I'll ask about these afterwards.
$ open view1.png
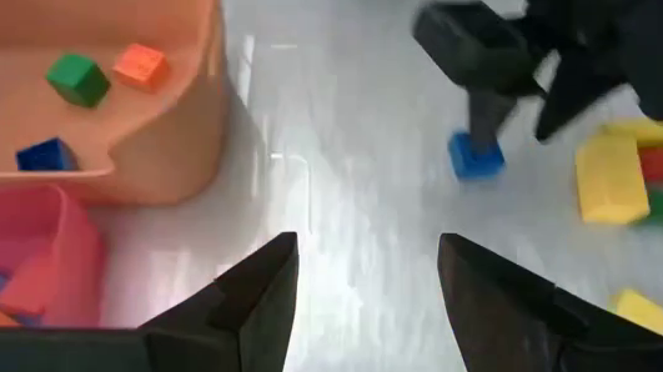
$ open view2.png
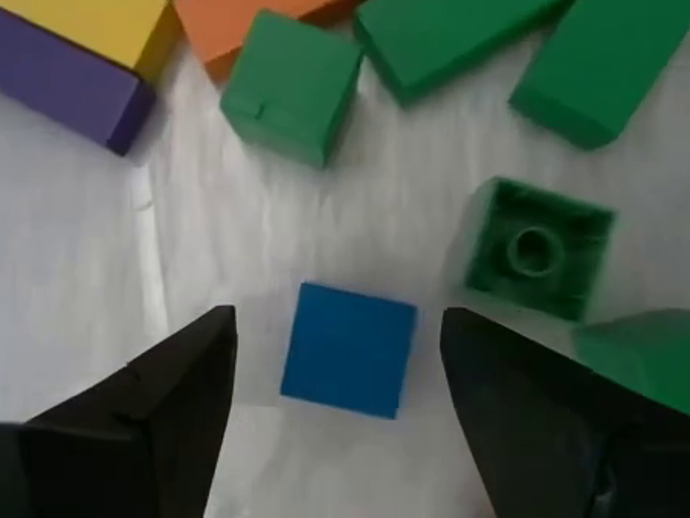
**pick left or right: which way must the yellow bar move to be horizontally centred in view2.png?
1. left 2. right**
2.

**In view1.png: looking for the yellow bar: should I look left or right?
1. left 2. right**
2.

